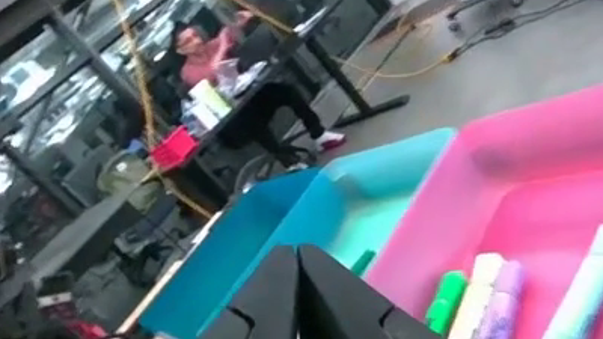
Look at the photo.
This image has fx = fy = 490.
range the surface at [303, 80] to the surface at [258, 76] (meters) = 1.47
closer: the surface at [196, 329] or the surface at [303, 80] = surface at [196, 329]
depth at the surface at [229, 151] (meters) = 3.30
